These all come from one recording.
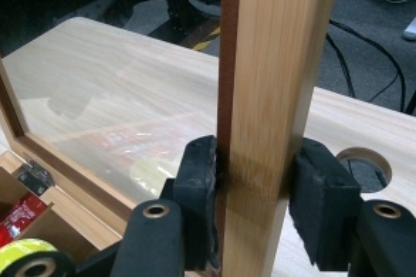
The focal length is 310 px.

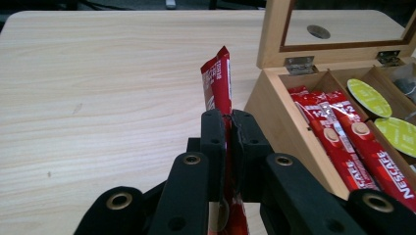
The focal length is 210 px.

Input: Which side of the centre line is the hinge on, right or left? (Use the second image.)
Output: right
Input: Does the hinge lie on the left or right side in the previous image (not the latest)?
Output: left
